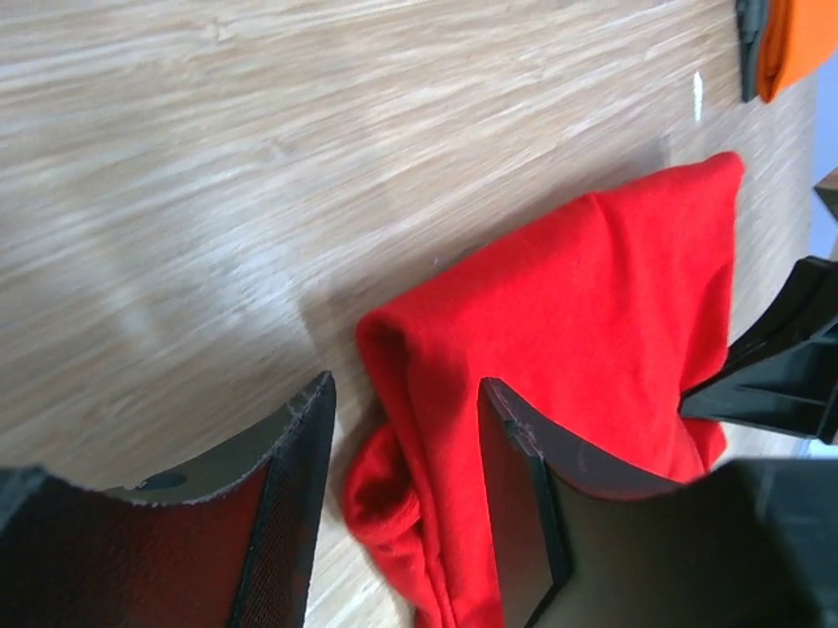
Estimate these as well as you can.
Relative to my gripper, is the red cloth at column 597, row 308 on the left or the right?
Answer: From what I can see, right.
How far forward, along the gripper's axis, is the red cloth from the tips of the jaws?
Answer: The red cloth: 6 cm.
